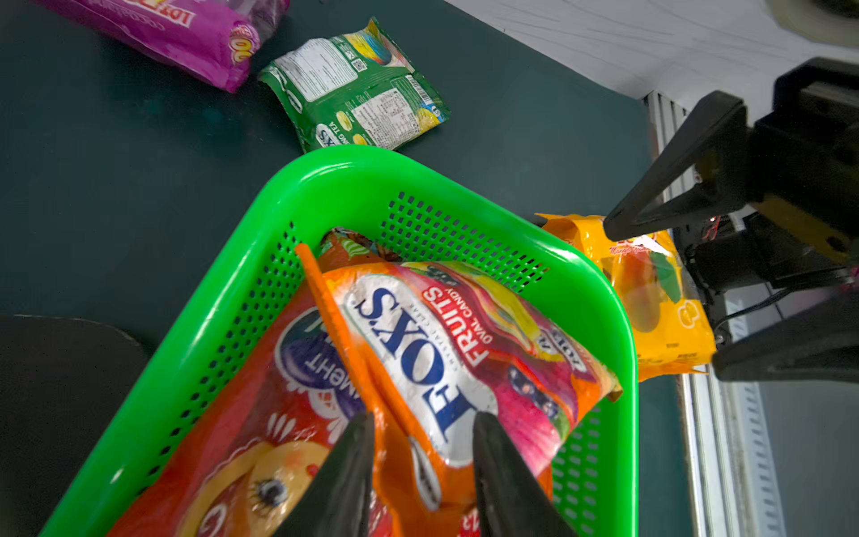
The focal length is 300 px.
> which way to nudge the arm for the green Spring Tea bag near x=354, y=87, left or right
[1] left [2] right
1
> The green Spring Tea bag: how far above or below the gripper axis, as the wrist camera sees it?
[1] up: 9.6 centimeters [2] down: 9.6 centimeters
1
> Would a 45 centimeters advance of the TCP along its approach vector fall short of the green Spring Tea bag?
[1] Yes [2] No
2
